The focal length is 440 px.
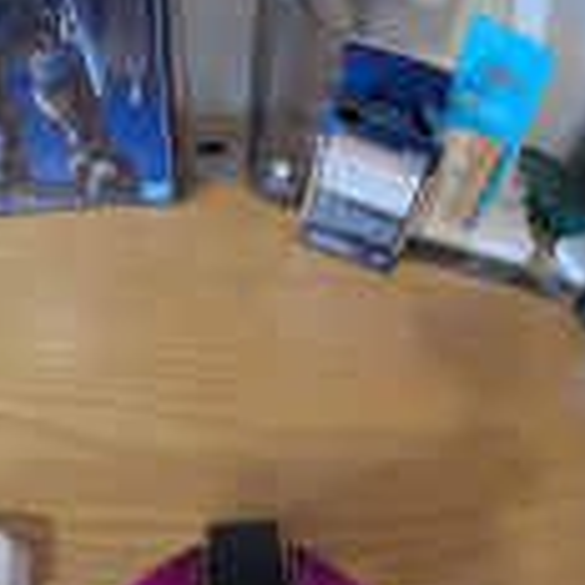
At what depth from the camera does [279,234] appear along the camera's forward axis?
322 millimetres

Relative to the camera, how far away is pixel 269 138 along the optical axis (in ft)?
0.983

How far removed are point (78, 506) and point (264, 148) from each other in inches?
10.27

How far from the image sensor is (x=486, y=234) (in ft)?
1.080

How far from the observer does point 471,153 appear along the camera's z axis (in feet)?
0.900

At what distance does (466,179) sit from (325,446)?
208mm

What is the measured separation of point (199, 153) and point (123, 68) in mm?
150

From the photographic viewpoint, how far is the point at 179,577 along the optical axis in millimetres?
110

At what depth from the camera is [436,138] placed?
22.4 centimetres

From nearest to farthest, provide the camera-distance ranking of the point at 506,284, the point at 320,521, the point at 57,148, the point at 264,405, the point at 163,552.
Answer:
1. the point at 163,552
2. the point at 320,521
3. the point at 264,405
4. the point at 57,148
5. the point at 506,284

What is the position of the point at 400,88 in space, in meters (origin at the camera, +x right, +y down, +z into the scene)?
(0.066, -0.123, 0.236)

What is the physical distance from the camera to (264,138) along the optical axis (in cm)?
30.2

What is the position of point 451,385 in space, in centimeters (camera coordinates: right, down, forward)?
(10.3, 5.5, 26.5)

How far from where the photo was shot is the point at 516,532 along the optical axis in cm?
21.1

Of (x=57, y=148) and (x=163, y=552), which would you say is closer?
(x=163, y=552)

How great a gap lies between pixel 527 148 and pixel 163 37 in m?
0.391

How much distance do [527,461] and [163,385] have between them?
23.3 cm

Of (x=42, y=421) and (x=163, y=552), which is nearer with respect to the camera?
(x=163, y=552)

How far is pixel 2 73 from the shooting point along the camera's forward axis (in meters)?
0.200

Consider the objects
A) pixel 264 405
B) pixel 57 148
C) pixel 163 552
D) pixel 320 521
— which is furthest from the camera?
pixel 57 148

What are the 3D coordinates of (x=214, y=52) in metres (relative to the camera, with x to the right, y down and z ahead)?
(-0.067, -0.242, 0.385)

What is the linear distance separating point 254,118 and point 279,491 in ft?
0.803

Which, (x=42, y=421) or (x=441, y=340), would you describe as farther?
(x=441, y=340)
